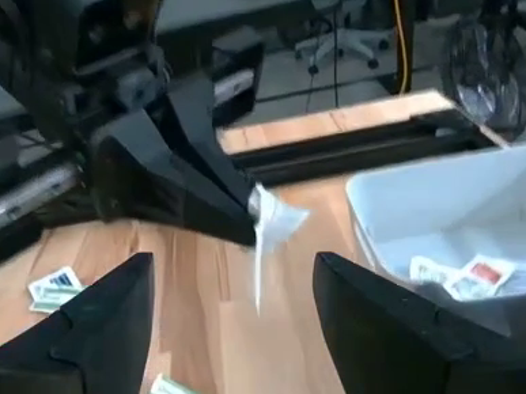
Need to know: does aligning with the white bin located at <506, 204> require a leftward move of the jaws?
No.

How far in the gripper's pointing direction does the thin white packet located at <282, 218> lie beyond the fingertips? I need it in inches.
2.7in.

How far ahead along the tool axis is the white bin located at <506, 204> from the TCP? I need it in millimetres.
278mm.

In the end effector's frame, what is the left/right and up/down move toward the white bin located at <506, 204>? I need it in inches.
Right: 10.8in, then down: 3.8in.

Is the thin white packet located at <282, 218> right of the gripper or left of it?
Right.

